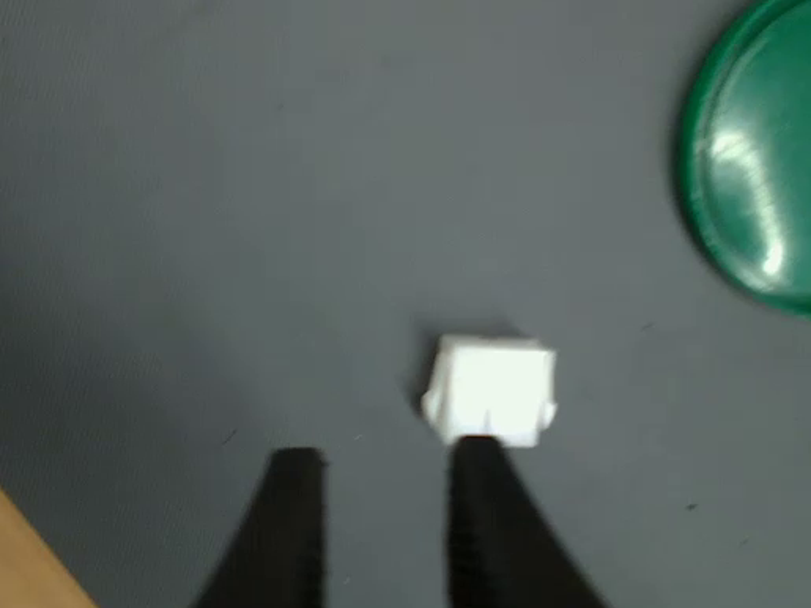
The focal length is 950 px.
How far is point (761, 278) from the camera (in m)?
0.244
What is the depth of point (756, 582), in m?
0.259
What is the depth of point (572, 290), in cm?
23.6
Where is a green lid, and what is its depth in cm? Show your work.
Position in the image: (761, 145)
Edges: (761, 2), (761, 298)
Apparent size = 298 - 2 = 296 px
Actual size ≈ 7.3 cm
Depth = focal length * actual size / apparent size = 950 * 7.3 / 296 = 23.4 cm
